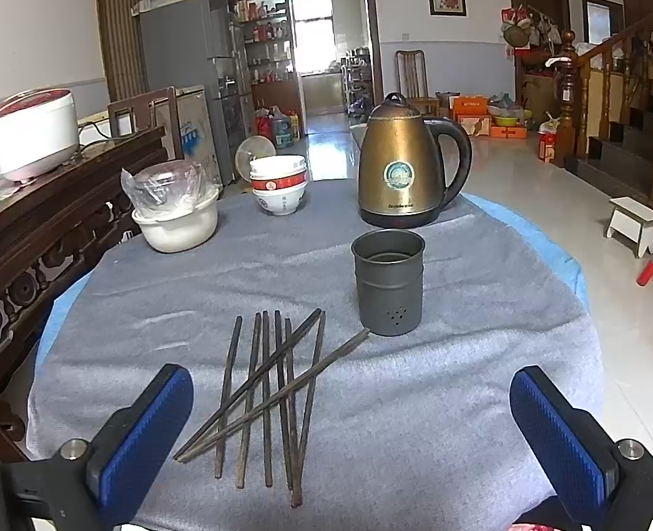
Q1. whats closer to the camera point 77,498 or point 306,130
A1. point 77,498

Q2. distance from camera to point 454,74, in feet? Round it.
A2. 14 feet

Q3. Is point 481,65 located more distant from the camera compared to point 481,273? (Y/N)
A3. Y

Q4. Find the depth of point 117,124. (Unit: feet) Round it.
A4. 5 feet

